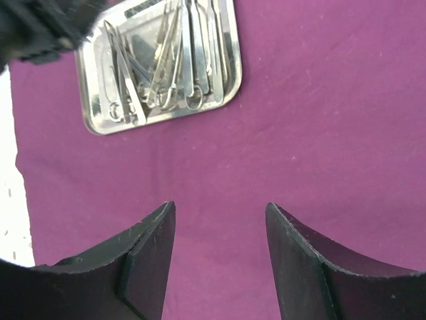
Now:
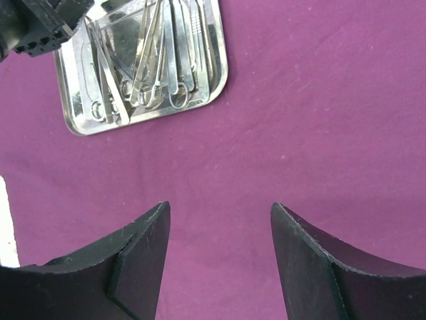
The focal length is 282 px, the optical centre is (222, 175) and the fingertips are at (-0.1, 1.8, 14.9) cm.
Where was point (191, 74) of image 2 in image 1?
[207, 77]
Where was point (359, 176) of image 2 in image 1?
[367, 177]
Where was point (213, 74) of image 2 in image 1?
[228, 78]
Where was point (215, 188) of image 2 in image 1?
[227, 187]
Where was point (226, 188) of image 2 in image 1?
[237, 187]
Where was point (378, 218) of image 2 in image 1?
[385, 218]
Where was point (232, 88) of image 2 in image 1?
[246, 91]
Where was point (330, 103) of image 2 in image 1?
[339, 106]
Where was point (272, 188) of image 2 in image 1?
[281, 188]
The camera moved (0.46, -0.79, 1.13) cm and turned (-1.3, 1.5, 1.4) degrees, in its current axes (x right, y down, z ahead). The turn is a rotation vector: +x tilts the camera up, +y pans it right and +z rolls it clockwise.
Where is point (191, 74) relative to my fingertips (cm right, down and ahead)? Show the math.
Same point in image 1: (207, 77)
Lens distortion: small
Corrected for the turn = (207, 77) rotated by (1.3, -1.5, -1.4) degrees = (197, 70)
Shift in x = 197 - 191 = 6 px, too small to triangulate
Depth: about 30.0 cm
Right of the camera: about -3.3 cm
Down from the camera: about -10.9 cm
Offset = (right, down, depth) - fingertips = (-3.3, -10.9, 30.0) - (-0.1, 1.8, 14.9) = (-3.2, -12.7, 15.1) cm
Between the fingers? no
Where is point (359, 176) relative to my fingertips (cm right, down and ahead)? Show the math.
Same point in image 1: (367, 177)
Lens distortion: small
Corrected for the turn = (367, 177) rotated by (1.3, -1.5, -1.4) degrees = (358, 167)
Shift in y = 167 - 176 = -9 px, too small to triangulate
Depth: about 24.4 cm
Right of the camera = (x - centre x) * depth / focal length = (359 - 222) * 24.4 / 282 = 11.9 cm
Down from the camera = (y - centre y) * depth / focal length = (176 - 175) * 24.4 / 282 = 0.1 cm
Offset = (right, down, depth) - fingertips = (11.9, 0.1, 24.4) - (-0.1, 1.8, 14.9) = (12.0, -1.7, 9.5) cm
Between the fingers? no
